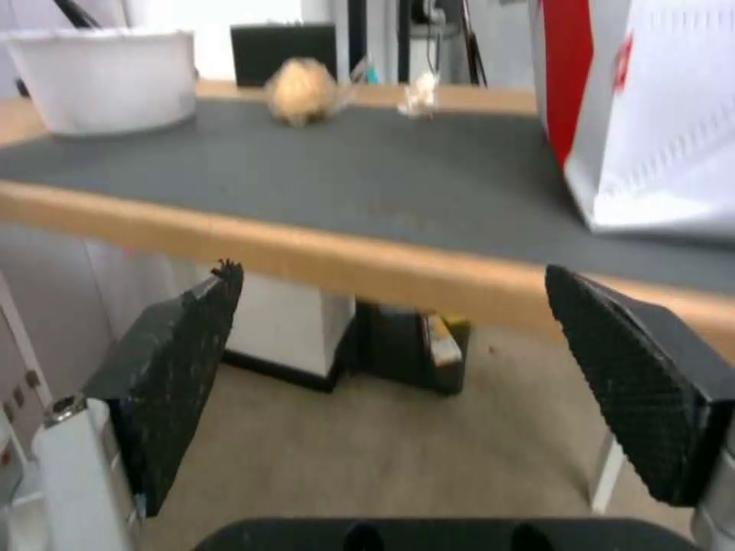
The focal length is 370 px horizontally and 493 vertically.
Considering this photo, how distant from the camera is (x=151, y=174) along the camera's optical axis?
360 millimetres

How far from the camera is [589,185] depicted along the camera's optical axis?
0.25m

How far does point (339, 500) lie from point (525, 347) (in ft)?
2.71

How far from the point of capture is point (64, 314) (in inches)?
47.69

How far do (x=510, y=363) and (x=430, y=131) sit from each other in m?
1.04

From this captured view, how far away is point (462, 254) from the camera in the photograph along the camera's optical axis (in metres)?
0.23

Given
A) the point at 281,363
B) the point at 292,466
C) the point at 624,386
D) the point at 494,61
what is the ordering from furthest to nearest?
1. the point at 494,61
2. the point at 281,363
3. the point at 292,466
4. the point at 624,386

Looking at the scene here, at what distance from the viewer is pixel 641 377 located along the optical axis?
84 millimetres

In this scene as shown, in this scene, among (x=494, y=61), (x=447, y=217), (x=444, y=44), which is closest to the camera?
(x=447, y=217)

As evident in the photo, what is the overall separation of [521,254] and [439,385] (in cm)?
104.4

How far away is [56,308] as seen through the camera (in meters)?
1.18

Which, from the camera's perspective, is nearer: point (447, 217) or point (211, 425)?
point (447, 217)

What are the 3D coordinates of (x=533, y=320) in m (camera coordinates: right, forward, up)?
(0.092, 0.208, -0.019)

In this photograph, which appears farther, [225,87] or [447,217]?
[225,87]

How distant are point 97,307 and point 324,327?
0.86 m

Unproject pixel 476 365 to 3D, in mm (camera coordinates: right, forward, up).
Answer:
(386, 1327, -242)

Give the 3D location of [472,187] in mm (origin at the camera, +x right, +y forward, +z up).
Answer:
(88, 317, 56)

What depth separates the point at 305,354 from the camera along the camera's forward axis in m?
1.27

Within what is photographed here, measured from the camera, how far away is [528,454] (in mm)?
1058

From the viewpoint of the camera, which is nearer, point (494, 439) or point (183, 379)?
point (183, 379)

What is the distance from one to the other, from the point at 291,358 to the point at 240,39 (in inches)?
30.32

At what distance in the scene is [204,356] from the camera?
0.10 m
